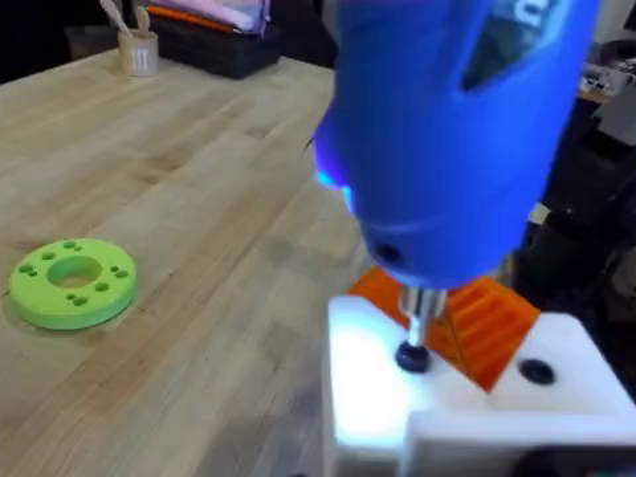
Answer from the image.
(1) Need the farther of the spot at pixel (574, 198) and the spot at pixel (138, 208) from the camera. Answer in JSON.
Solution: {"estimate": "spot at pixel (138, 208)"}
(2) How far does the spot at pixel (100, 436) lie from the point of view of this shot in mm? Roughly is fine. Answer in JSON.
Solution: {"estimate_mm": 294}
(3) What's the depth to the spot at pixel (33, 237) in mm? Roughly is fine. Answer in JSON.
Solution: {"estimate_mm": 430}
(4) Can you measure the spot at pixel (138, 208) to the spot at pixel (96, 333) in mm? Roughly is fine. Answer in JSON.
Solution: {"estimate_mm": 169}
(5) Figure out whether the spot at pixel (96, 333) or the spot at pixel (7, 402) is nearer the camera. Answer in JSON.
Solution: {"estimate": "spot at pixel (7, 402)"}
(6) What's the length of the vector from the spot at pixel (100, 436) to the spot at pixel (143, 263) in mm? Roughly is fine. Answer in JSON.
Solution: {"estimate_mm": 169}
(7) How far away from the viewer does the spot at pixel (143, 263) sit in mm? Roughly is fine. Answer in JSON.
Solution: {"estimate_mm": 428}
